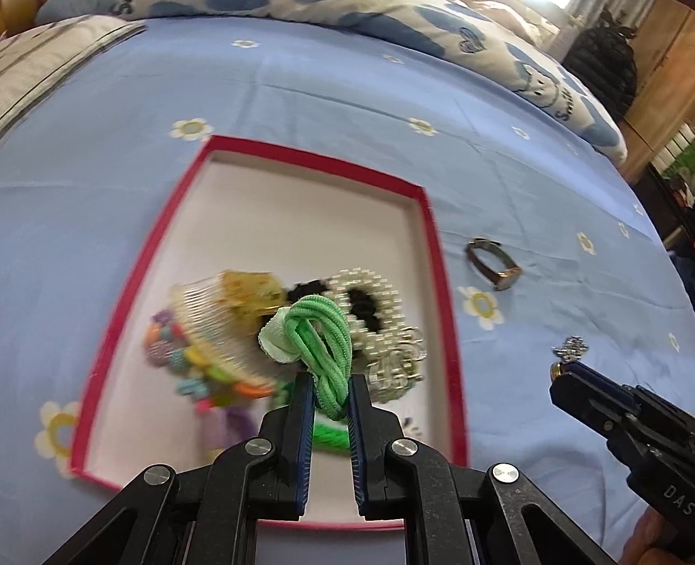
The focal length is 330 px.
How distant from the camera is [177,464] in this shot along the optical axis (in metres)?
0.136

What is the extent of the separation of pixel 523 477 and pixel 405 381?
0.143m

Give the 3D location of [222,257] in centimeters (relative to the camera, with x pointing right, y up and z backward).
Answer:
(-8.7, 1.8, -22.2)

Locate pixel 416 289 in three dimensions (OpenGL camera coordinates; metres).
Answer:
(0.055, -0.006, -0.262)

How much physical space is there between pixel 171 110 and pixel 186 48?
231 mm

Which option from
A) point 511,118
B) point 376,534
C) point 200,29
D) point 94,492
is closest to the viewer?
point 94,492

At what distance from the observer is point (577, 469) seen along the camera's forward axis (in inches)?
8.11

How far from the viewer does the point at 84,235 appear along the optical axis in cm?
19.1

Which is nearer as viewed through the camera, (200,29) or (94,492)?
(94,492)

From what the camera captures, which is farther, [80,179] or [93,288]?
[80,179]

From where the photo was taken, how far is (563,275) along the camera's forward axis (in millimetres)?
357

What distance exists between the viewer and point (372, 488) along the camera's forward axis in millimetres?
63

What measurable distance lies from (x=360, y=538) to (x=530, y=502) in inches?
5.19

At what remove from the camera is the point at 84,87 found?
292mm

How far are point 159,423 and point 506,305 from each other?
0.963ft

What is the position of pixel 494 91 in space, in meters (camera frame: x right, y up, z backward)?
(0.393, 0.506, -0.710)

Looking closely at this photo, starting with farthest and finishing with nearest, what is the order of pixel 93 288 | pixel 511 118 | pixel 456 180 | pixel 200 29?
pixel 511 118 > pixel 200 29 > pixel 456 180 > pixel 93 288

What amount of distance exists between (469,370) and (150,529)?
9.13 inches

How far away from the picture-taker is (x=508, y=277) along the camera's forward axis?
0.946 feet

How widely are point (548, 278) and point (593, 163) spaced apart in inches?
31.11

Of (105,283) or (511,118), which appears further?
(511,118)

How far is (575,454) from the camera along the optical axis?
0.214 meters

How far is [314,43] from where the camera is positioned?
0.533 m
